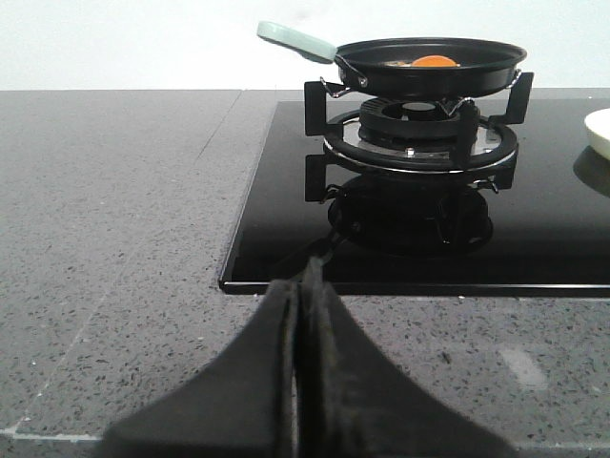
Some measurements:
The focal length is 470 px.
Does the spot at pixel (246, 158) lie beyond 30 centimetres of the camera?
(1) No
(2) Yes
2
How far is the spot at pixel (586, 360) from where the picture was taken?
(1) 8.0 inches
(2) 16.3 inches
1
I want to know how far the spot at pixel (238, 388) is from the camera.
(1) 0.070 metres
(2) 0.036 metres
1
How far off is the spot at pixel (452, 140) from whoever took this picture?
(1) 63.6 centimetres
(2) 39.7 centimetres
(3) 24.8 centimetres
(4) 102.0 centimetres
2
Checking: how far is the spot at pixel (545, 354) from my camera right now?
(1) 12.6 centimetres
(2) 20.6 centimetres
2
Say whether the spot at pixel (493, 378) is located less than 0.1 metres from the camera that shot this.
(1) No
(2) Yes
1
